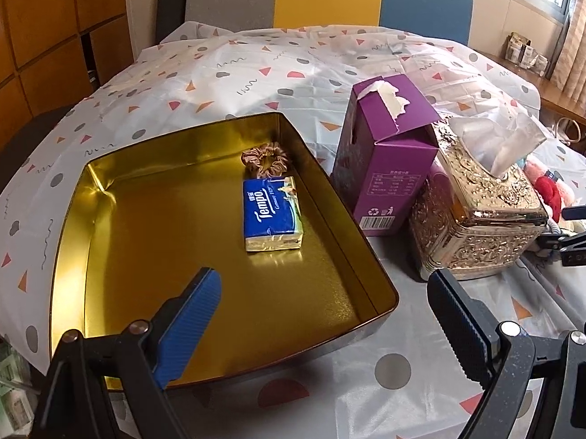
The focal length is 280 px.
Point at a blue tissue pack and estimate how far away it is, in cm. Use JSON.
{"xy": [272, 213], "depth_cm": 24.6}
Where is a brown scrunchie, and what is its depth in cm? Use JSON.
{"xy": [267, 160], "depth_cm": 32.4}
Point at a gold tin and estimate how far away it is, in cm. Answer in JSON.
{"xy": [473, 221], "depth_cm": 18.5}
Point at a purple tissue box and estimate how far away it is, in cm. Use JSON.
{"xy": [384, 158], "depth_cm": 20.8}
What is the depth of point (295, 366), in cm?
17.8
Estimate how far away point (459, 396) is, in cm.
16.0
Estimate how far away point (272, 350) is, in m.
0.185
